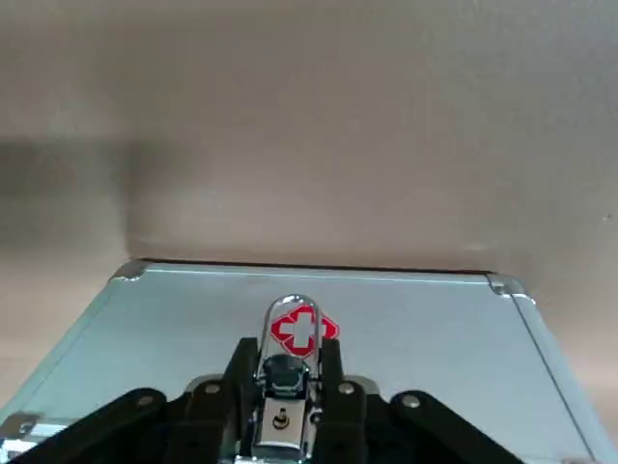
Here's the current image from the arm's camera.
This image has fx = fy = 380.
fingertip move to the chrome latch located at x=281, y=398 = left 3 mm, down 8 mm, back 16 mm
